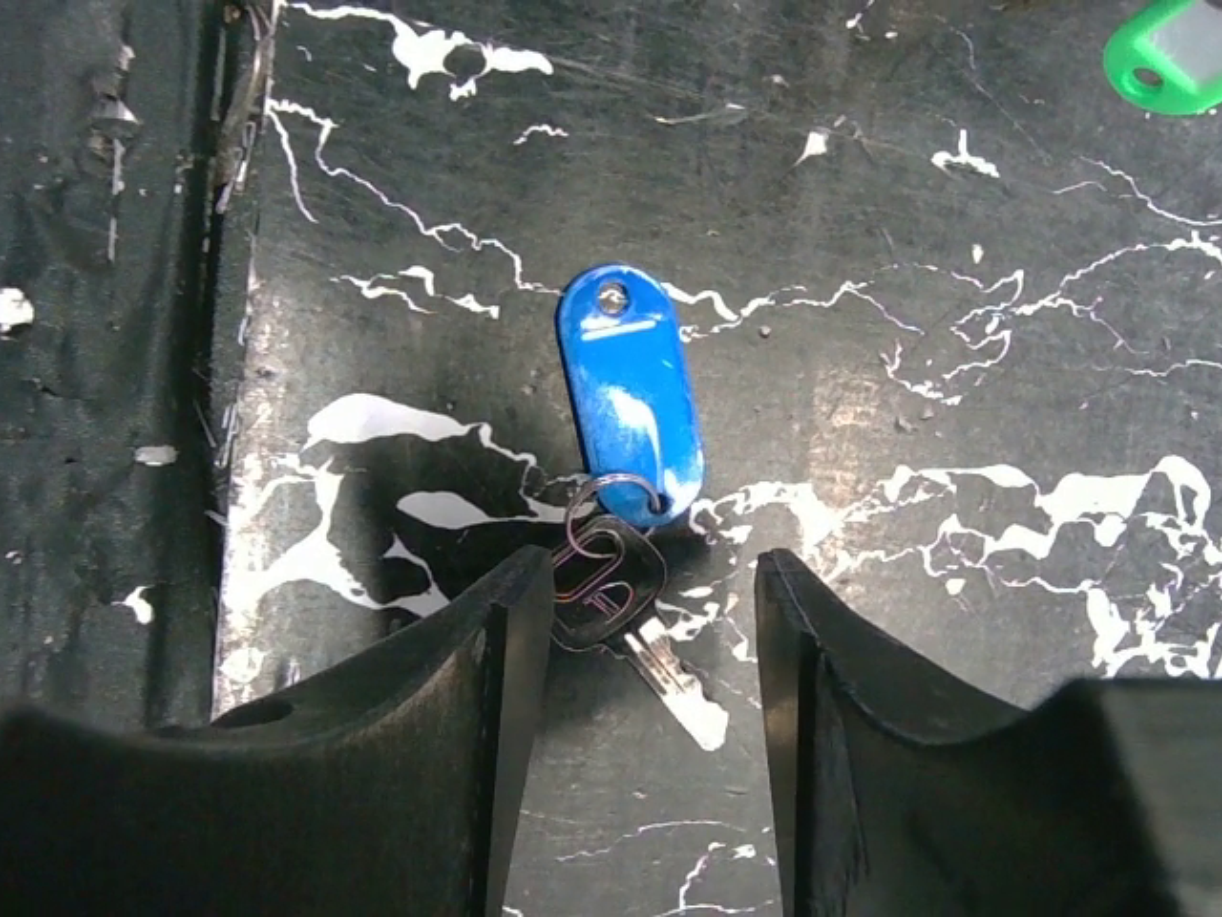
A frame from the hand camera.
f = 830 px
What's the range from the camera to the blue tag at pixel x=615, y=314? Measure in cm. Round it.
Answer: The distance from the camera to the blue tag at pixel x=615, y=314 is 15 cm.
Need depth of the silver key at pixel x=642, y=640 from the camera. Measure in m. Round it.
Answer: The camera is separated from the silver key at pixel x=642, y=640 by 0.16 m.
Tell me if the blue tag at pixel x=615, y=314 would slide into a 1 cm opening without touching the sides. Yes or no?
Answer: No
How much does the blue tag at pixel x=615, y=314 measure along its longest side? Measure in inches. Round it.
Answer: The real-world length of the blue tag at pixel x=615, y=314 comes to approximately 2 in.
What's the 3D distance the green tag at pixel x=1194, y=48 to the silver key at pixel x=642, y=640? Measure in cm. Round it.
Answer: Measured point to point, the green tag at pixel x=1194, y=48 and the silver key at pixel x=642, y=640 are 14 cm apart.
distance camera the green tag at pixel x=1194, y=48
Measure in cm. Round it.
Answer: Seen from the camera, the green tag at pixel x=1194, y=48 lies at a depth of 13 cm.
